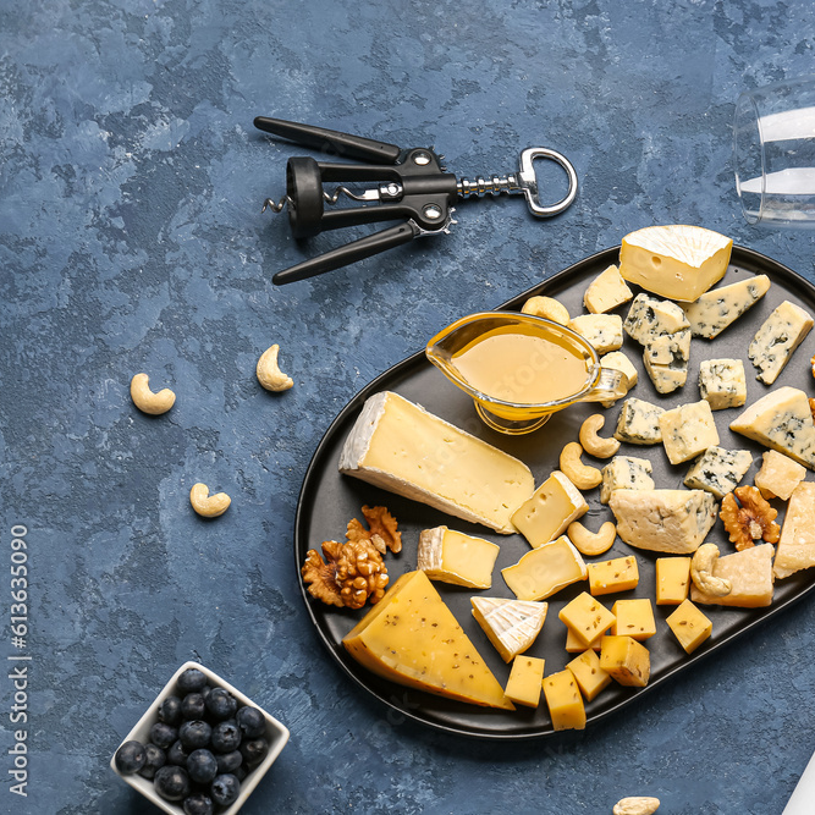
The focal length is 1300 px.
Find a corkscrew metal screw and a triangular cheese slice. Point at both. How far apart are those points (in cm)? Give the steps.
Corkscrew metal screw: at (391, 194), depth ≈ 67.5 cm
Triangular cheese slice: at (423, 645), depth ≈ 61.4 cm
Offset in the image plane ≈ 22.4 cm
Depth offset = 67.5 - 61.4 = 6.1 cm
Total distance = √(offset in the image plane² + depth offset²) = √(22.4² + 6.1²) = 23.2 cm
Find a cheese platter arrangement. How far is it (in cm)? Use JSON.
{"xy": [592, 491], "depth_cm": 65.7}
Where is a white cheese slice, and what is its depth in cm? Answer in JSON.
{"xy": [435, 462], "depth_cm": 63.9}
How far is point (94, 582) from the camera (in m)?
0.641
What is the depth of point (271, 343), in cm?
67.3
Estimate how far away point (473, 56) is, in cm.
71.1
